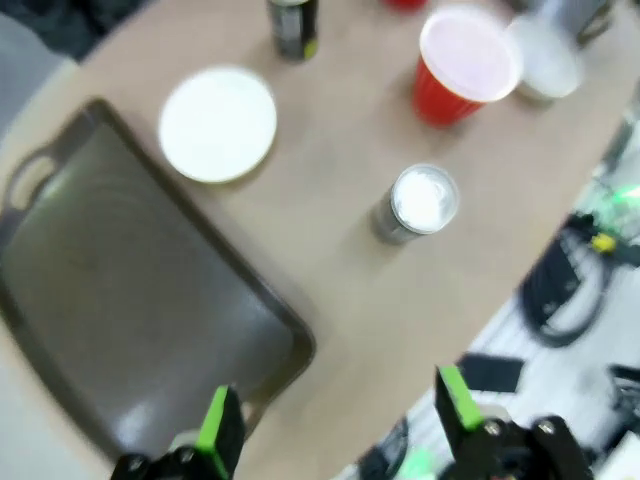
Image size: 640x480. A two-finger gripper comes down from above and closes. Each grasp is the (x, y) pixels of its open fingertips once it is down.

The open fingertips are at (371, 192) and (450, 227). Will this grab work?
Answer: Yes

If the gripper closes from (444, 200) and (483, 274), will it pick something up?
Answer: No

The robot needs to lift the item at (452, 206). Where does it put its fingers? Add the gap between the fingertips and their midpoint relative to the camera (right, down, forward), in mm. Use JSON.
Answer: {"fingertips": [[390, 167], [435, 243]], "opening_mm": 72, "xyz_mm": [77, -33, 289]}

